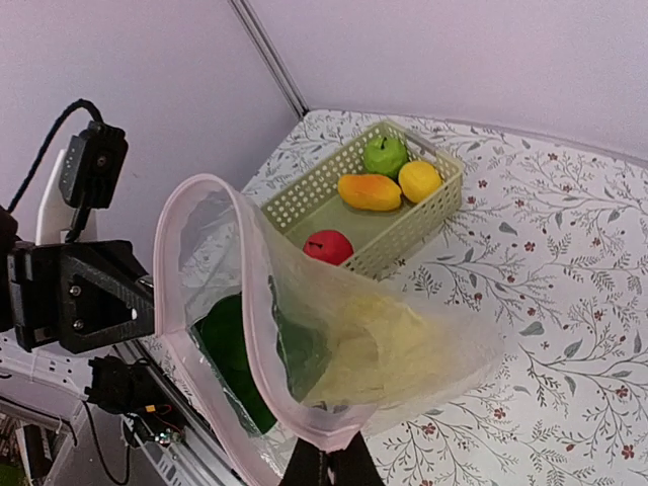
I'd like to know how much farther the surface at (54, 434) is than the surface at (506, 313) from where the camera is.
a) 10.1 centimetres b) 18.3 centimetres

b)

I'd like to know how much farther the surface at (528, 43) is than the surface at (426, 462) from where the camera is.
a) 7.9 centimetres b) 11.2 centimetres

a)

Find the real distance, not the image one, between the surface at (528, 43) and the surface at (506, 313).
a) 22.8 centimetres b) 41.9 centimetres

b)

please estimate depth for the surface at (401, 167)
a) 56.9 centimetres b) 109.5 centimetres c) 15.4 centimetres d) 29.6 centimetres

a)

